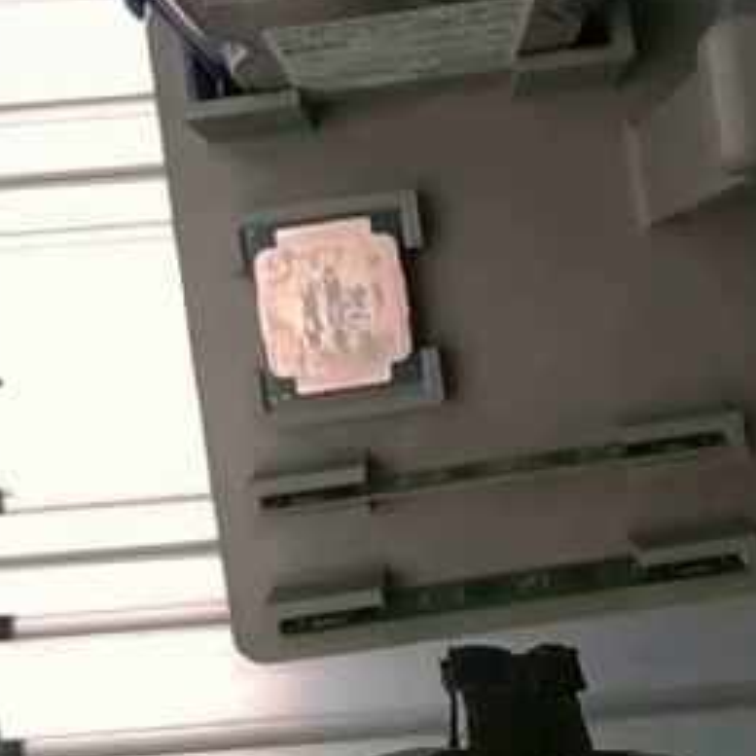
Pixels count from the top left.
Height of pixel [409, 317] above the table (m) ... 0.02
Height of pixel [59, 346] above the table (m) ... 0.00
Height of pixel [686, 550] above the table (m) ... 0.03
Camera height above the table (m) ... 0.36
